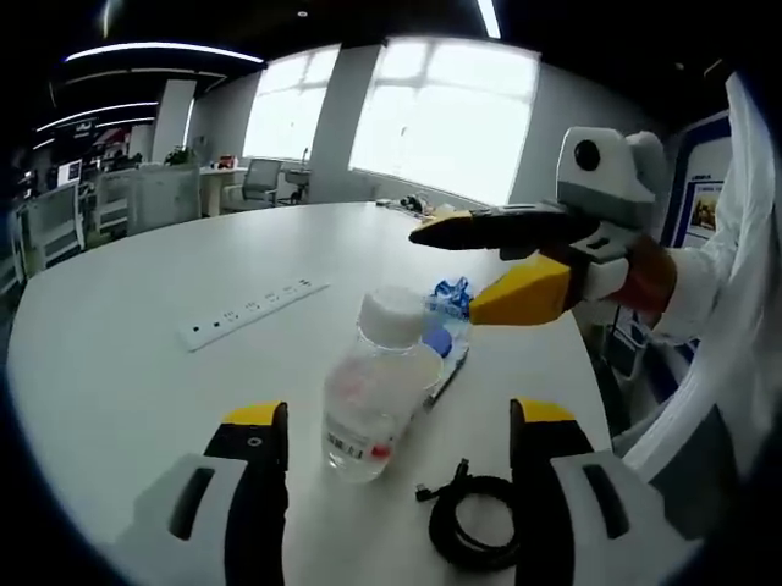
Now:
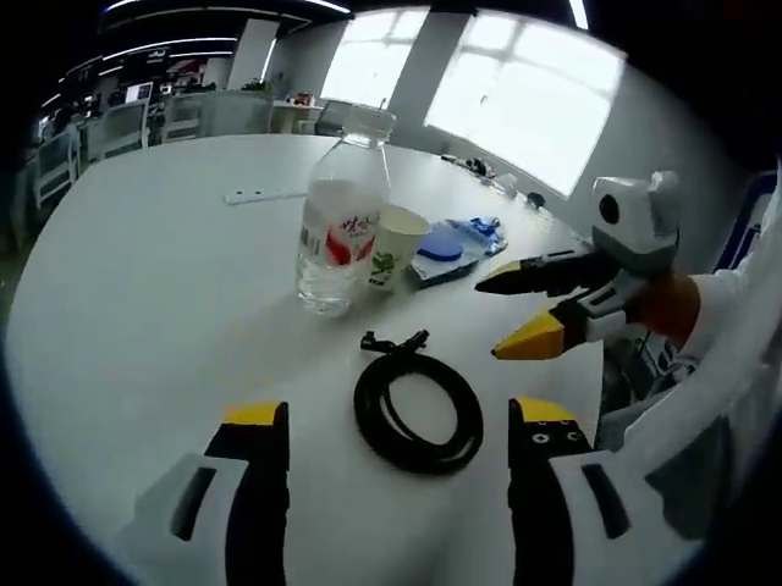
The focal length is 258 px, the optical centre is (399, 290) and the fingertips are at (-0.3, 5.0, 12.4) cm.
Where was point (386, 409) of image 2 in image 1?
[460, 537]
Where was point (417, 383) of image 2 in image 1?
[475, 501]
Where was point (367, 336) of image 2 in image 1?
[420, 491]
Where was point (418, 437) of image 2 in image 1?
[488, 546]
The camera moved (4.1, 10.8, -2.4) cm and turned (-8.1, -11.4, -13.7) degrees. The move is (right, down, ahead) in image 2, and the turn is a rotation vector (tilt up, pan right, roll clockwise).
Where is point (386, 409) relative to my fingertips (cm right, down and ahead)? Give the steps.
In image 1: (460, 537)
Lens distortion: too large to triangulate
Depth: about 17.0 cm
Right of the camera: about -0.9 cm
Down from the camera: about 8.6 cm
Offset = (right, down, depth) - fingertips = (-0.9, 8.6, 17.0) - (-0.3, 5.0, 12.4) = (-0.6, 3.6, 4.6) cm
Would the fingertips close on that exact spot? no
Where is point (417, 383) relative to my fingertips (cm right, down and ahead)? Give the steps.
In image 1: (475, 501)
Lens distortion: too large to triangulate
Depth: about 20.6 cm
Right of the camera: about 1.5 cm
Down from the camera: about 7.9 cm
Offset = (right, down, depth) - fingertips = (1.5, 7.9, 20.6) - (-0.3, 5.0, 12.4) = (1.8, 2.9, 8.2) cm
Would the fingertips close on that exact spot? no
